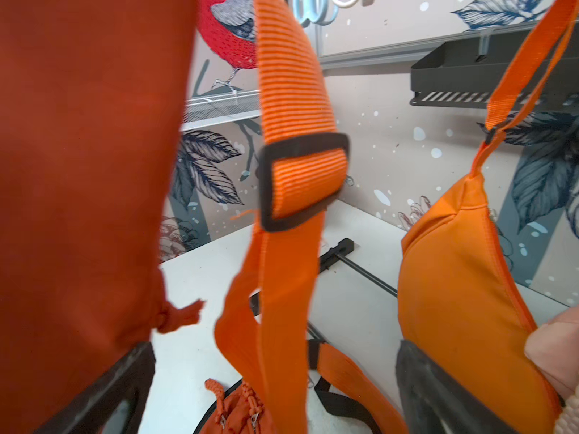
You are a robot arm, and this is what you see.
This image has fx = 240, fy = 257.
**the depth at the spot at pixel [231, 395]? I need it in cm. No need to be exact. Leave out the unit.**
35

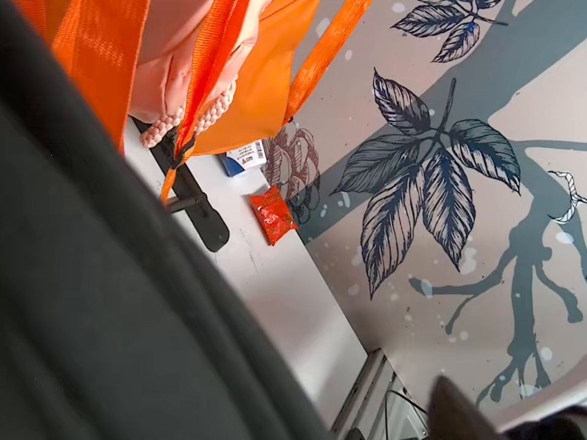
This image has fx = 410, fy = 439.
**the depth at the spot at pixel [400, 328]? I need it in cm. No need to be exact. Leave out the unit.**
77

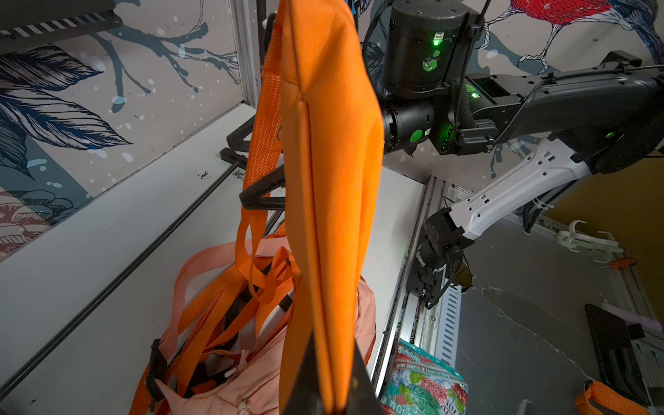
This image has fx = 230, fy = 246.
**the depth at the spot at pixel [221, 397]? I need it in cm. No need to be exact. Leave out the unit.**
29

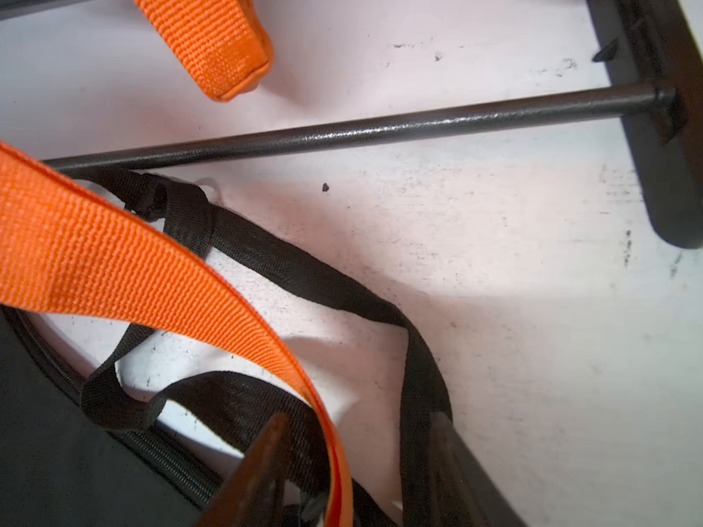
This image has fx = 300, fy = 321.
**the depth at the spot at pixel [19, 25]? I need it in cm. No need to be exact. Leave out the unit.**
30

